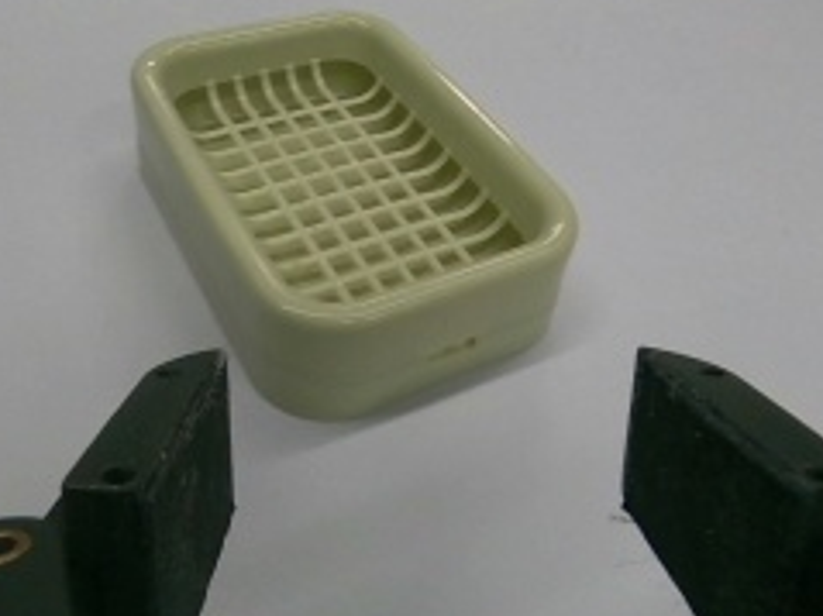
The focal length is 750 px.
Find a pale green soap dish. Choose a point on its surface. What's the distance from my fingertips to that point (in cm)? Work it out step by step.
Where the fingertips would meet: at (415, 411), depth ~ 11.4 cm
Pale green soap dish: at (373, 228), depth ~ 19.6 cm
Ahead = object depth - fingertip depth = 19.6 - 11.4 = 8.2 cm
Right of the fingertips ~ -0.4 cm
Down from the fingertips ~ -4.2 cm
Total distance = sqrt(ahead**2 + right**2 + down**2) = sqrt(8.2**2 + (-0.4)**2 + (-4.2)**2) = 9.2 cm
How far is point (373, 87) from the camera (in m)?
0.23
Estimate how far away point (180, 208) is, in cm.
19.5
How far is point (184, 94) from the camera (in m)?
0.22
